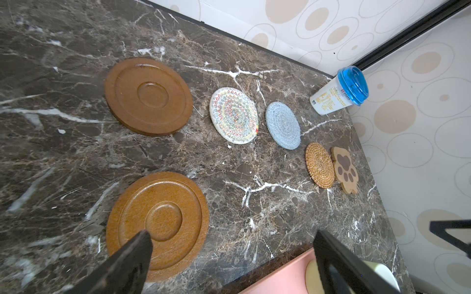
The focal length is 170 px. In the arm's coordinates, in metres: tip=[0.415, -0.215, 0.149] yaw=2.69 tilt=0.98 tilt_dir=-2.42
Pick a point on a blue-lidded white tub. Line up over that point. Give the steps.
Blue-lidded white tub: at (344, 92)
Spot straight below the gripper: (176, 233)
Gap right in the picture ~ 0.340 m
Gap up in the picture ~ 0.280 m
Picture right, in the arm's axes = (cos(yaw), sin(yaw)) = (cos(2.69), sin(2.69)) = (-0.900, 0.436)
Picture up, in the arm's axes = (-sin(yaw), cos(yaw)) = (-0.436, -0.900)
Move = gap right * picture right + gap up * picture up = 0.340 * (-0.900, 0.436) + 0.280 * (-0.436, -0.900) = (-0.428, -0.104) m
Target = tip + move = (0.415, -0.215) + (-0.428, -0.104) = (-0.013, -0.319) m
Length of the move = sqrt((-0.428)**2 + (-0.104)**2) = 0.440 m
Lined up already (within 0.02 m)? 0.440 >= 0.02, so no
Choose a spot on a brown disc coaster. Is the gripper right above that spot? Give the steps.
Brown disc coaster: at (319, 164)
Spot straight below the gripper: (176, 233)
Gap right in the picture ~ 0.322 m
Gap up in the picture ~ 0.131 m
Picture right, in the arm's axes = (cos(yaw), sin(yaw)) = (cos(2.69), sin(2.69)) = (-0.900, 0.436)
Picture up, in the arm's axes = (-sin(yaw), cos(yaw)) = (-0.436, -0.900)
Move = gap right * picture right + gap up * picture up = 0.322 * (-0.900, 0.436) + 0.131 * (-0.436, -0.900) = (-0.347, 0.022) m
Target = tip + move = (0.415, -0.215) + (-0.347, 0.022) = (0.068, -0.193) m
Length of the move = sqrt((-0.347)**2 + 0.022**2) = 0.348 m
Lined up (within 0.02 m)? 0.348 >= 0.02, so no
